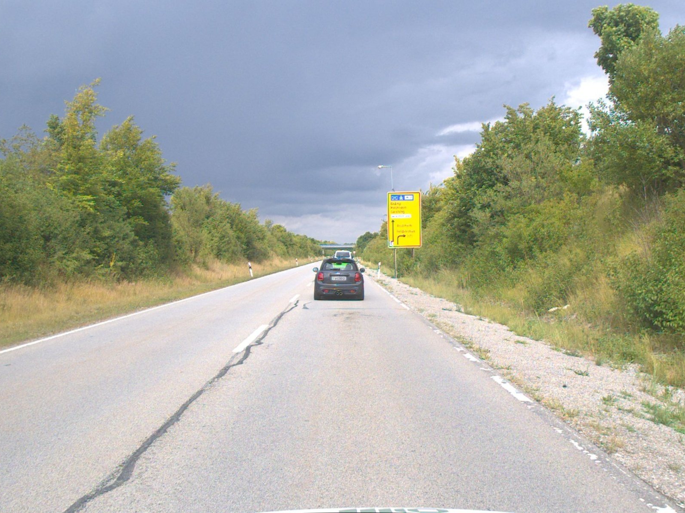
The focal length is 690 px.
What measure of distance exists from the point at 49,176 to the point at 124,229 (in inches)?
176

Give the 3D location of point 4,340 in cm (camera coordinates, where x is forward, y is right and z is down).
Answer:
(1215, -587, 139)

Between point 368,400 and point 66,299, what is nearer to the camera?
point 368,400

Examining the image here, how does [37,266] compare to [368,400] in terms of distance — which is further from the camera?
[37,266]

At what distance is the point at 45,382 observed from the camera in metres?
8.43

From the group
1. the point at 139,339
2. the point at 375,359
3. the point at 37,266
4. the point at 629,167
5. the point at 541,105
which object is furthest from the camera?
the point at 541,105

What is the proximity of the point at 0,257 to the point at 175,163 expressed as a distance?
53.7 ft

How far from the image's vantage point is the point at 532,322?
53.2ft

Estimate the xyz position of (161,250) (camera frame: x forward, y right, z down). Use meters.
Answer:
(37.26, -9.69, -0.32)

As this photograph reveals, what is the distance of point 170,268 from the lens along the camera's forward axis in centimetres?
3938

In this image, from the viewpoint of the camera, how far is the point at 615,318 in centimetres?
1514

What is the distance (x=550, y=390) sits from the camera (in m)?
7.87

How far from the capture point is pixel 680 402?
8482mm

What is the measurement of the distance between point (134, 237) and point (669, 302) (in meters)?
24.2

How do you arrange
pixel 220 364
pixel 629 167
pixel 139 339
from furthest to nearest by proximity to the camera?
pixel 629 167 → pixel 139 339 → pixel 220 364

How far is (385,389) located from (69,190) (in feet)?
80.4

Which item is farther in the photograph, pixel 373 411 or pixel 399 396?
pixel 399 396

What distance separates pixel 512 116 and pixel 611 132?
49.5 ft

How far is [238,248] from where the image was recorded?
2663 inches

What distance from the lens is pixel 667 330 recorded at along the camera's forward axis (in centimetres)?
1215

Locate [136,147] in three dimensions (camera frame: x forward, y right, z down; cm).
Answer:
(3577, -1059, -534)

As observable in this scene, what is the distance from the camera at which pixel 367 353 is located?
10.8 meters

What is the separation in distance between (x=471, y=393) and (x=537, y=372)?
2.18 meters
